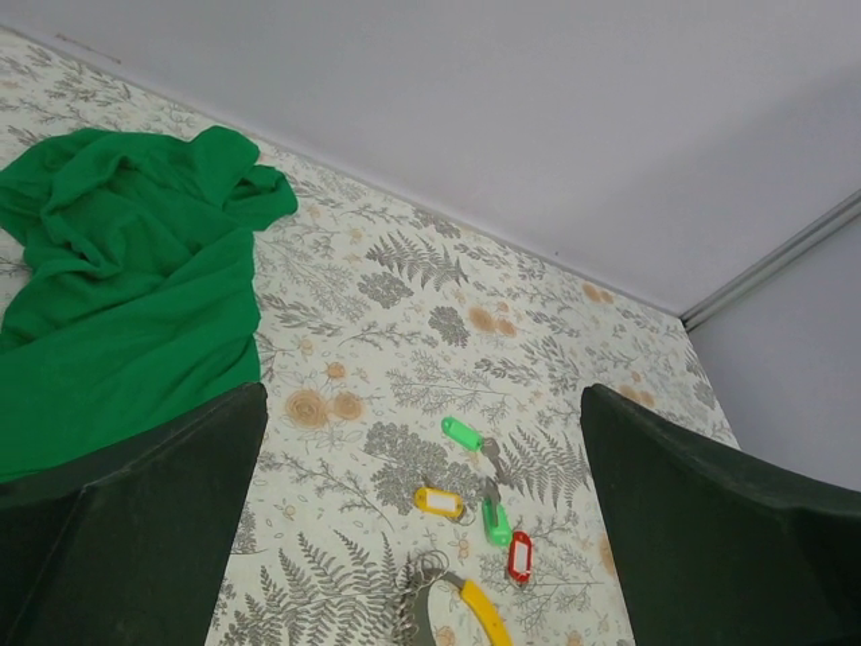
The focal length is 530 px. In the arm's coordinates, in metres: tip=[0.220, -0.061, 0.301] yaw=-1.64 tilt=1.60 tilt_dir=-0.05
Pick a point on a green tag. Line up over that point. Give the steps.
Green tag: pixel (463, 434)
Spot straight below the gripper: (202, 615)
Gap right in the image: about 0.207 m
Gap up in the image: about 0.194 m
Image right, in the arm's axes = (cos(yaw), sin(yaw)) = (cos(-1.64), sin(-1.64)) = (-0.069, -0.998)
Image up, in the arm's axes = (-sin(yaw), cos(yaw)) = (0.998, -0.069)
Move = gap right * image right + gap up * image up = 0.207 * (-0.069, -0.998) + 0.194 * (0.998, -0.069) = (0.179, -0.220) m
Goal = tip + move = (0.220, -0.061) + (0.179, -0.220) = (0.399, -0.281) m
Length of the move = sqrt(0.179^2 + (-0.220)^2) = 0.284 m
Already lined up (within 0.02 m)? 0.284 >= 0.02, so no
